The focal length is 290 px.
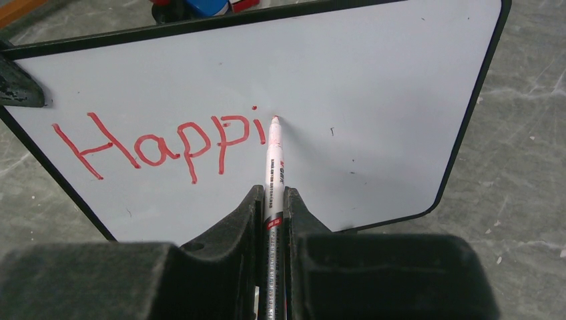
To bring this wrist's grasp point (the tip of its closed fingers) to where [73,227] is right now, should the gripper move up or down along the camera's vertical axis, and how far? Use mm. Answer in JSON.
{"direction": "down", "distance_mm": 54}

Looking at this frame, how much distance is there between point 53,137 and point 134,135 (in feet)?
0.154

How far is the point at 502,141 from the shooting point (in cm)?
34.3

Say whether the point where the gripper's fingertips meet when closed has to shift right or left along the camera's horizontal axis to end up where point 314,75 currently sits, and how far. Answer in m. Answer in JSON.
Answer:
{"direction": "right", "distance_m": 0.022}

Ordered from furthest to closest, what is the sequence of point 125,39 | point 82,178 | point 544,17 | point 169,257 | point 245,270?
point 544,17 → point 82,178 → point 125,39 → point 245,270 → point 169,257

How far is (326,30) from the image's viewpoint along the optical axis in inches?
6.42

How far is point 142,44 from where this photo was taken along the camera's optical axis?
15.2 centimetres

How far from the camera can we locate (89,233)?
305 millimetres

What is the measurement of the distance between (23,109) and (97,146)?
4.1cm

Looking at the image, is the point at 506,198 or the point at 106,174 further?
the point at 506,198

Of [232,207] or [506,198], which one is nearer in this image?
[232,207]

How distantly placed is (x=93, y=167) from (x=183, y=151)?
6.2cm

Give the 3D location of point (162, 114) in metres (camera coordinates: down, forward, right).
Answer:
(-0.028, 0.179, -0.078)

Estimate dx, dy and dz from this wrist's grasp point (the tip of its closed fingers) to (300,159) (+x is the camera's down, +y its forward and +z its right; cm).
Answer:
(-1.8, 7.0, 1.5)

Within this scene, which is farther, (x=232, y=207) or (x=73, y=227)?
(x=73, y=227)

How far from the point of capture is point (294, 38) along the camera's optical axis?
163mm

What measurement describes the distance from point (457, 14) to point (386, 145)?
0.097 m

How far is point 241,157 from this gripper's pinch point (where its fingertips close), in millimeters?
70

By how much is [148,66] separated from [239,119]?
2.37 inches

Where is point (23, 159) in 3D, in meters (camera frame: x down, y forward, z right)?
(0.001, 0.319, -0.295)

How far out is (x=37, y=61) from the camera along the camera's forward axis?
0.148 metres

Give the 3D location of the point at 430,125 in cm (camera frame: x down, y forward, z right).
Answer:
(-2.5, 21.8, 10.8)

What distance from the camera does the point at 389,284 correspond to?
0.032m

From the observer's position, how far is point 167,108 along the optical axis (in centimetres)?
17.7

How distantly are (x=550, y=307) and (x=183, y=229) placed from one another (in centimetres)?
38.5

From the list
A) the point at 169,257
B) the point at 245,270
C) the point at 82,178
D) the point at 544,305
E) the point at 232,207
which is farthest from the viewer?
the point at 544,305

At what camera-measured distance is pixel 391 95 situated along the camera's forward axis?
197 millimetres
